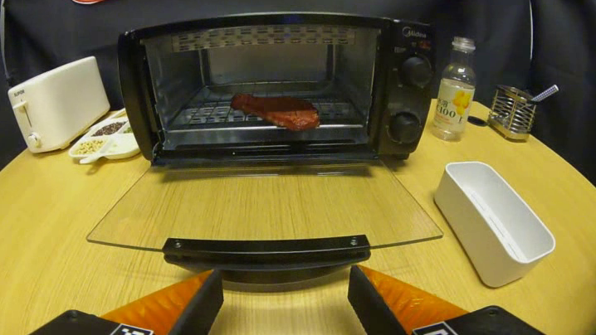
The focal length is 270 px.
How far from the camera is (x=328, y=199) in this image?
25.3cm

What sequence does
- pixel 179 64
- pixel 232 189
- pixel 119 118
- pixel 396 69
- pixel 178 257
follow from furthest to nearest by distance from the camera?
1. pixel 119 118
2. pixel 179 64
3. pixel 232 189
4. pixel 396 69
5. pixel 178 257

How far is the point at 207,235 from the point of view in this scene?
0.682 ft

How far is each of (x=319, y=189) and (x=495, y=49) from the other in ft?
2.55

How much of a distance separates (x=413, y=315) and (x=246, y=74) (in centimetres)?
43.7

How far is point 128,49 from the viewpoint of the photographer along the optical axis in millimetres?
196

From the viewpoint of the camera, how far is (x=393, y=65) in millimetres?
225

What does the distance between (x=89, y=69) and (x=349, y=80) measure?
49.9 centimetres

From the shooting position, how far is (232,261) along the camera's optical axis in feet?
0.49

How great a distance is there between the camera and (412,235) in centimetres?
20.8

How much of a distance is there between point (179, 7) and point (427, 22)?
58.5cm

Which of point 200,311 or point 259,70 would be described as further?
point 259,70

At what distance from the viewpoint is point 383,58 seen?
0.23 metres

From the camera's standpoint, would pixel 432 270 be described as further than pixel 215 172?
No

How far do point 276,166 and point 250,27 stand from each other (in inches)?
6.65

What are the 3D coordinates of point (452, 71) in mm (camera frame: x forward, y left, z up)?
(317, -228, 157)

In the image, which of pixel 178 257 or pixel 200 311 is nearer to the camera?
pixel 200 311

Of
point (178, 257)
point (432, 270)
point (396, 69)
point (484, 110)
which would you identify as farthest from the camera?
point (484, 110)

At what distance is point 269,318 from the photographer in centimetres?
14.5

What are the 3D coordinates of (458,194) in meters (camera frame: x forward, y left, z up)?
(0.204, -0.143, -0.028)

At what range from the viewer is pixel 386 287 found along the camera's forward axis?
115 millimetres

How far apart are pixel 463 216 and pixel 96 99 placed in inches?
25.08

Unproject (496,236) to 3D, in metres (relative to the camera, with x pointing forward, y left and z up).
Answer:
(0.150, -0.148, -0.059)
